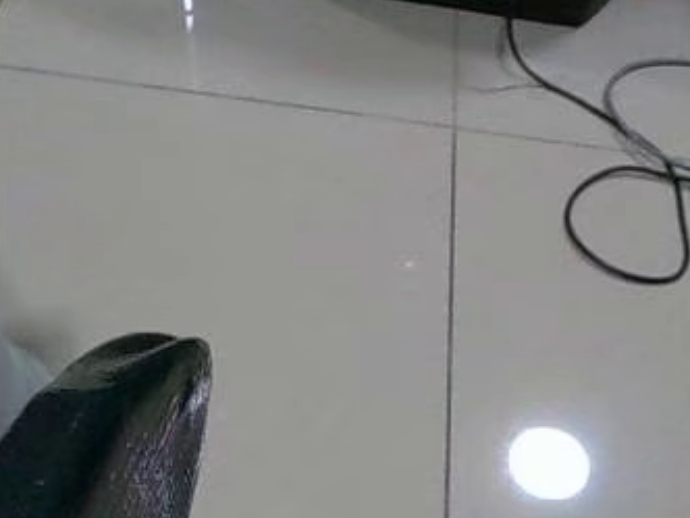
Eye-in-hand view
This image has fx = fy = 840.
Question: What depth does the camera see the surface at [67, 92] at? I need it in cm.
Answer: It's roughly 94.0 cm from the lens.

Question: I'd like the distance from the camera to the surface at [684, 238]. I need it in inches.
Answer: It's about 34.3 in away.

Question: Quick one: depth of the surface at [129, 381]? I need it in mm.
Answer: 80 mm from the camera.

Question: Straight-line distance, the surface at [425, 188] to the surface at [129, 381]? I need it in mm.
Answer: Somewhere around 822 mm.

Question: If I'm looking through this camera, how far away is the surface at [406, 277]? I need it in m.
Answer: It's 0.823 m away.

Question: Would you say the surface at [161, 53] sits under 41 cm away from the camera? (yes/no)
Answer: No

